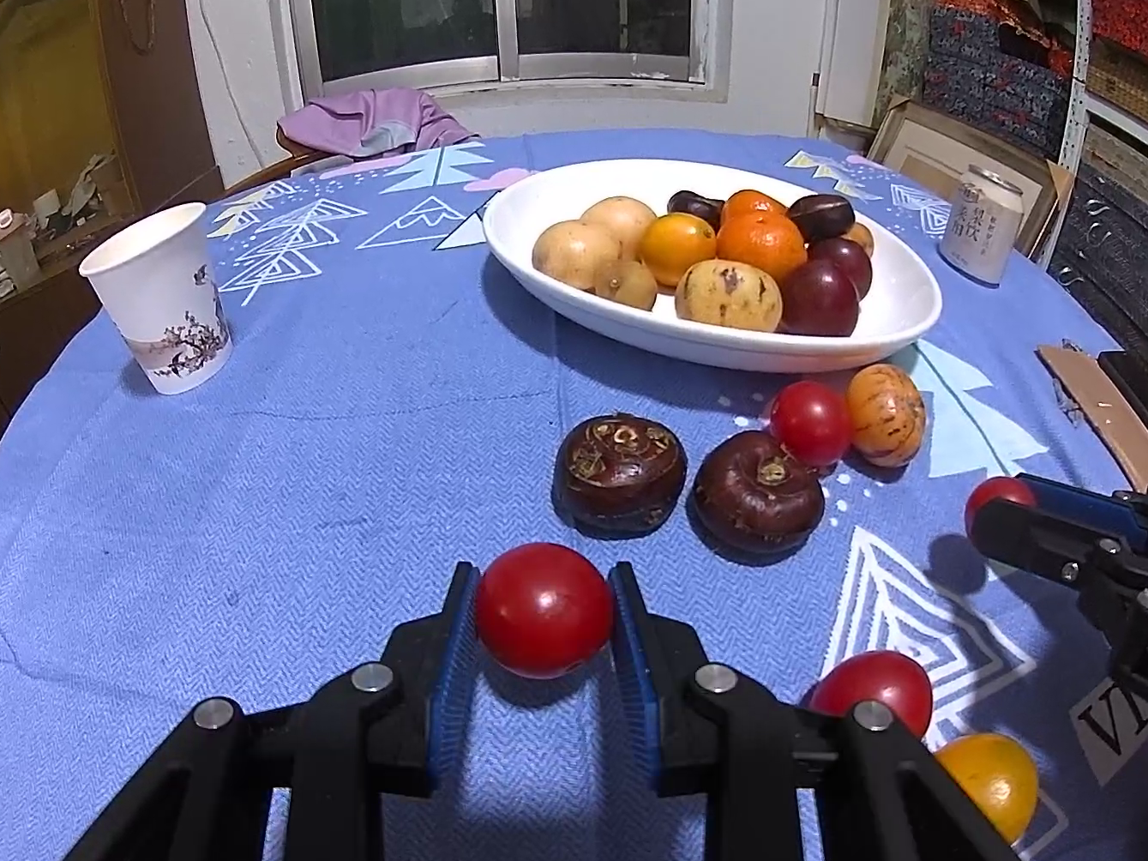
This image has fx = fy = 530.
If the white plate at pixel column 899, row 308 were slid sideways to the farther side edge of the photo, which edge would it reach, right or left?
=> left
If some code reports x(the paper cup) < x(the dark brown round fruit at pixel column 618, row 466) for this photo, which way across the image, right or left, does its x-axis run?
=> right
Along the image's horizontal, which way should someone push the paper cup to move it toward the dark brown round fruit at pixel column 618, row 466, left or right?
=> right
